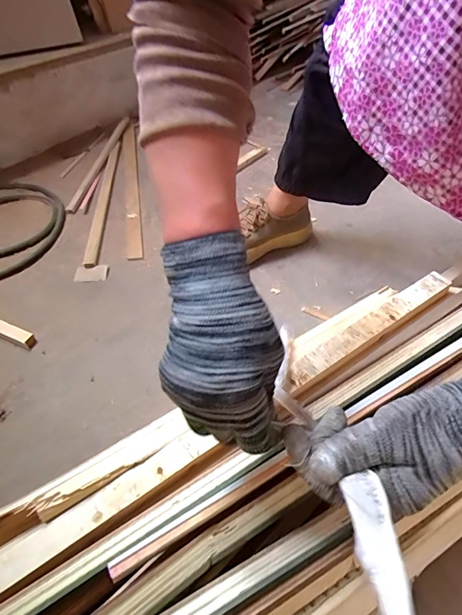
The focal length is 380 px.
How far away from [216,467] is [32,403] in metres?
0.335

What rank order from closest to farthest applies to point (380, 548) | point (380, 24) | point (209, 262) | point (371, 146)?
1. point (380, 548)
2. point (209, 262)
3. point (380, 24)
4. point (371, 146)

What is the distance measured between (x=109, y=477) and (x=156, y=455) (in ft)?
0.153

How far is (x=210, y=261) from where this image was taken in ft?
0.827

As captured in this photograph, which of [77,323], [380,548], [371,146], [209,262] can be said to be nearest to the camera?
[380,548]

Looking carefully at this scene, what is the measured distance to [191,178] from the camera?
25.9 cm

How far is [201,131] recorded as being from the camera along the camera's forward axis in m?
0.255

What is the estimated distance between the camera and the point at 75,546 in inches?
13.02

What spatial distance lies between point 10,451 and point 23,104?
0.899m

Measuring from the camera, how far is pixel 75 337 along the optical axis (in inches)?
25.45

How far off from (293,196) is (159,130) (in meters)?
0.499

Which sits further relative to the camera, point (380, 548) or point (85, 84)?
point (85, 84)

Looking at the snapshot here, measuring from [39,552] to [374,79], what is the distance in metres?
0.558

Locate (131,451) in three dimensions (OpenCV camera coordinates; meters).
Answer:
(-0.097, 0.141, 0.371)

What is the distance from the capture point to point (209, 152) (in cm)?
25.6

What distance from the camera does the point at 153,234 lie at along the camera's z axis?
830 millimetres

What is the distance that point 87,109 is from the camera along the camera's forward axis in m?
1.132

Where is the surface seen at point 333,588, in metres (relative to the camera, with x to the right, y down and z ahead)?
(0.086, 0.236, 0.320)

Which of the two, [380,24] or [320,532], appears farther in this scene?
[380,24]

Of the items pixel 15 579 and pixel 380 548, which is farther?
pixel 15 579

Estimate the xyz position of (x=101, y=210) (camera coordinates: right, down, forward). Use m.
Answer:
(-0.301, -0.226, 0.890)

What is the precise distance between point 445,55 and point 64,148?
41.36 inches

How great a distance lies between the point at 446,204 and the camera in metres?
0.438
